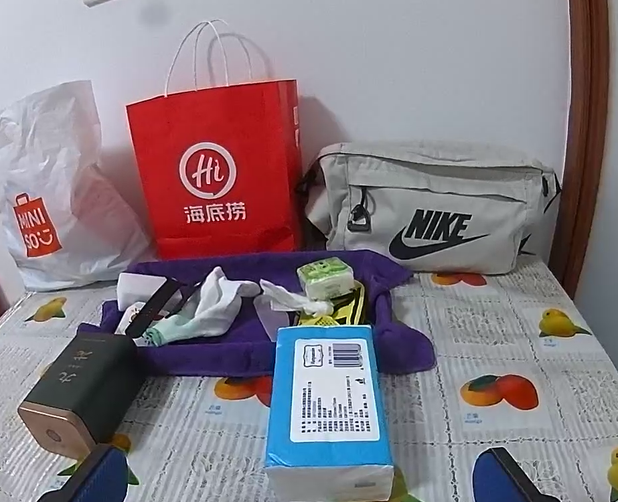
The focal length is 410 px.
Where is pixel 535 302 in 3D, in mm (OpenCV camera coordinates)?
(314, 59, 509)

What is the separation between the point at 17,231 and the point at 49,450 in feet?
1.31

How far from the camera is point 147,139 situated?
560mm

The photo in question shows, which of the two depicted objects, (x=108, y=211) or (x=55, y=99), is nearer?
(x=55, y=99)

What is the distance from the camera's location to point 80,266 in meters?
0.57

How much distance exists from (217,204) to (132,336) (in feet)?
0.80

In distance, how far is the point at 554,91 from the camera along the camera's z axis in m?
0.60

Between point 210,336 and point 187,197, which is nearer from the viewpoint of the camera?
point 210,336

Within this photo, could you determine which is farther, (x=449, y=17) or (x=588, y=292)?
(x=588, y=292)

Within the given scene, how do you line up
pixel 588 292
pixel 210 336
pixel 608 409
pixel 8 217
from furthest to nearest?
pixel 588 292
pixel 8 217
pixel 210 336
pixel 608 409

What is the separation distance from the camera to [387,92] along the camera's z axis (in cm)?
63.2

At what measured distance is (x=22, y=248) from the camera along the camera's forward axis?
56.0 centimetres

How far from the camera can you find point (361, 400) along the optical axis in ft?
0.97

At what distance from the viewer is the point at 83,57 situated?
0.61m

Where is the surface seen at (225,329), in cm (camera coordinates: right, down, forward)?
(-9.8, 9.0, 46.7)

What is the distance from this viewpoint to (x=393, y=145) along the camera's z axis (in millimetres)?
568

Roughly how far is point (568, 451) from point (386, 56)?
594 mm

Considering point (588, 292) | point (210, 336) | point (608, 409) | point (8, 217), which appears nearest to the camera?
point (608, 409)

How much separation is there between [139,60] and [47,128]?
0.704 ft

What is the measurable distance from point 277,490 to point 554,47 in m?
0.77

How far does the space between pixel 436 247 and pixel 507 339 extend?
0.558 feet

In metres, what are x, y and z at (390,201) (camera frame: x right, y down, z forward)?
(0.110, -0.070, 0.558)

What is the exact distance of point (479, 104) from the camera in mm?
625
